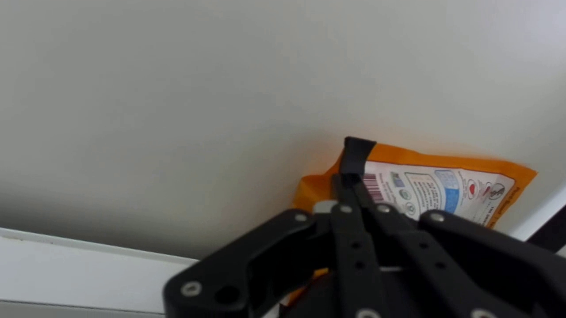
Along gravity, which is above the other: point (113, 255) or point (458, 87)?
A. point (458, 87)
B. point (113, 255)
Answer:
B
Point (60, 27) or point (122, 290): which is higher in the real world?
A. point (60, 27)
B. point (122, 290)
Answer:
B
